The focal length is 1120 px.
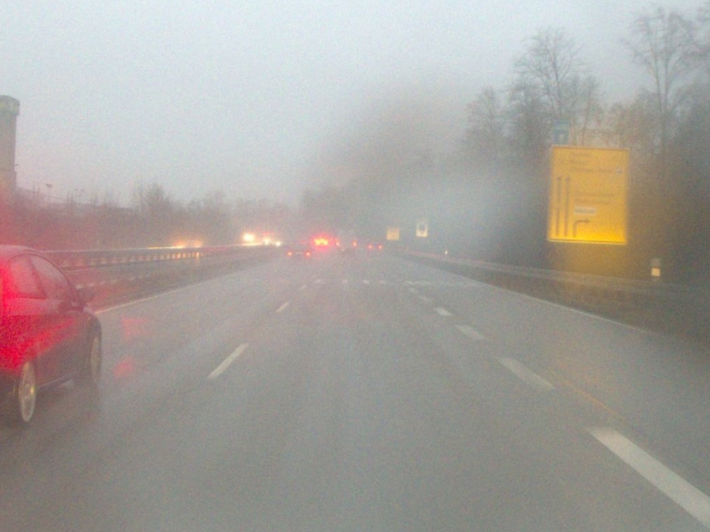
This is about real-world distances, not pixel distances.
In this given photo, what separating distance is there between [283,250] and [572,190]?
35111mm

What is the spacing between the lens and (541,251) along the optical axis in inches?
1673

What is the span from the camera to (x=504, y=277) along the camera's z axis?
42.6 meters

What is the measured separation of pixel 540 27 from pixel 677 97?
226 inches

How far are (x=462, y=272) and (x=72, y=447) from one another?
35.2 metres

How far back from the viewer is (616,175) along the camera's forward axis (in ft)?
138

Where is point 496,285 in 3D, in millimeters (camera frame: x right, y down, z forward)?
(5433, 691, 42863)

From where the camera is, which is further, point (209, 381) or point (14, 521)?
point (209, 381)

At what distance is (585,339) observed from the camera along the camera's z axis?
42.3 metres

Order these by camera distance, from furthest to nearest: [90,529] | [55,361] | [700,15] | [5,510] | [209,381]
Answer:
[700,15]
[209,381]
[55,361]
[5,510]
[90,529]

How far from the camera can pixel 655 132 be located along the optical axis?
41.8 meters

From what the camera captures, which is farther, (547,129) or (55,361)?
(547,129)

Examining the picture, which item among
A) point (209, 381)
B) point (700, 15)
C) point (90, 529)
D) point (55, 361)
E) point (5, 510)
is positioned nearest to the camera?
point (90, 529)

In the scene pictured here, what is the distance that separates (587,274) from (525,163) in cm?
466

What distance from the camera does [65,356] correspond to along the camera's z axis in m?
10.2

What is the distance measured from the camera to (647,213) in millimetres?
41965

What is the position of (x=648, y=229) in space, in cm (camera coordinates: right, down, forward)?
(1110, -134, 4203)

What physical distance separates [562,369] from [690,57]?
39.8 ft

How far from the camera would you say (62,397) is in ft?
32.1

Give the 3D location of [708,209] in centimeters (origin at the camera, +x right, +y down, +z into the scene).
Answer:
(1322, -201, 4135)

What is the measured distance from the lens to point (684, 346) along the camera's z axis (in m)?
41.5

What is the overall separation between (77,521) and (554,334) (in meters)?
37.3

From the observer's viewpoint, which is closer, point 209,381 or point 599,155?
point 209,381
